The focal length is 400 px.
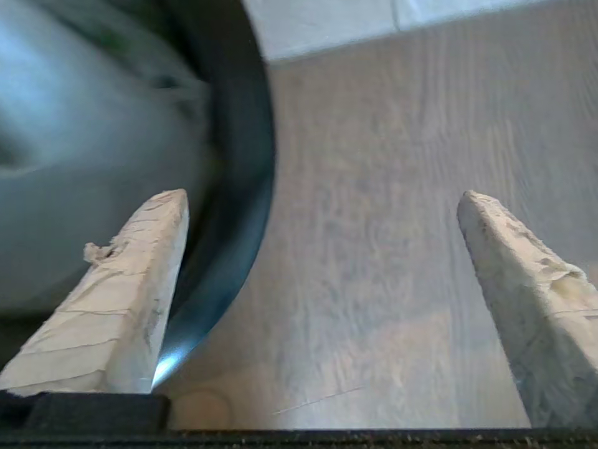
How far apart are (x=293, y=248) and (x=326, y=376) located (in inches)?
7.31

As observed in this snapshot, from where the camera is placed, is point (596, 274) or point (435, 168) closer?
point (435, 168)

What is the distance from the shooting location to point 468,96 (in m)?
0.500

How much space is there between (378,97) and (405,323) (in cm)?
29.7

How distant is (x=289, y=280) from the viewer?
50.0 cm

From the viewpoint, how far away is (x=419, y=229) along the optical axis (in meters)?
0.524

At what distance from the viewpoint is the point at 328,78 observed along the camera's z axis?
459mm

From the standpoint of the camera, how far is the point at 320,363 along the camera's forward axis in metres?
0.534

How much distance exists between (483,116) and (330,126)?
0.200m

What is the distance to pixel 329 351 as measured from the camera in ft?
1.748

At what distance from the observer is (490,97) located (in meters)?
0.508

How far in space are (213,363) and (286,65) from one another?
14.42 inches

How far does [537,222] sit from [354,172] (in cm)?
28.2

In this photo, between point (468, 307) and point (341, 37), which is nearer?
point (341, 37)

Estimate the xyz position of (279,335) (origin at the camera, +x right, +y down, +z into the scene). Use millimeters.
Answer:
(-26, 141, 513)

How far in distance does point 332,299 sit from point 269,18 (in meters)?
0.337

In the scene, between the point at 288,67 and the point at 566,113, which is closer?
the point at 288,67

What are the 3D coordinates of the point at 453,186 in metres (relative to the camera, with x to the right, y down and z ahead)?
(0.198, -0.049, 0.522)

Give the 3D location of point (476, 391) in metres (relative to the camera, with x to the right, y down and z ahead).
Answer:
(0.260, 0.246, 0.594)

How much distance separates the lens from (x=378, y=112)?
0.480 metres

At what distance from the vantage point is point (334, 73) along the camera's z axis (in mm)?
460
